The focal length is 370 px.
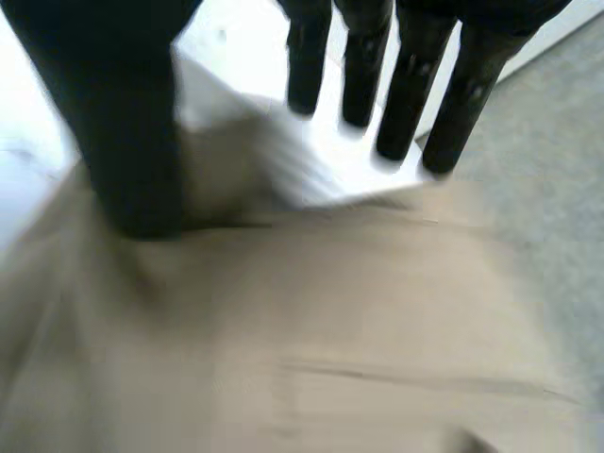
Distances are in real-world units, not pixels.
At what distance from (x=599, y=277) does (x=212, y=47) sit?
2.038 feet

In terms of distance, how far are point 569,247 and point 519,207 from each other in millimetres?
109

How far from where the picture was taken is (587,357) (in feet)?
1.728

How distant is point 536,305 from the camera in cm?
59.2

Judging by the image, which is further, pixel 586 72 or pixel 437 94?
pixel 437 94

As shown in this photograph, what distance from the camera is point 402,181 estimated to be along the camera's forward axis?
25.59 inches

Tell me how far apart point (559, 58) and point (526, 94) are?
85 millimetres

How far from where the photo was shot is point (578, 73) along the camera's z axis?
2.236ft

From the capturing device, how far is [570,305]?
0.563m

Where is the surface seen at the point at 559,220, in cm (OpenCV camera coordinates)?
(43.5, -0.5, 61.6)

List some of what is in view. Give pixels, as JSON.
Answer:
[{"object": "shorts", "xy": [311, 322]}]

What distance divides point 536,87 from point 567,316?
451mm

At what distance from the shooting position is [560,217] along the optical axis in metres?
0.617

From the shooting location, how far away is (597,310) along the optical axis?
53.8cm

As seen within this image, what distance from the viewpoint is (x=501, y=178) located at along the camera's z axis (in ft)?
2.341

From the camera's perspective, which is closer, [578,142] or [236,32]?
[236,32]

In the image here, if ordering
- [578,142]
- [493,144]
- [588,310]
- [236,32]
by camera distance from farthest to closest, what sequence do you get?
1. [493,144]
2. [578,142]
3. [588,310]
4. [236,32]

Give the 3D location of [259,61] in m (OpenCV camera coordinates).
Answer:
(-0.047, -0.190, 0.436)
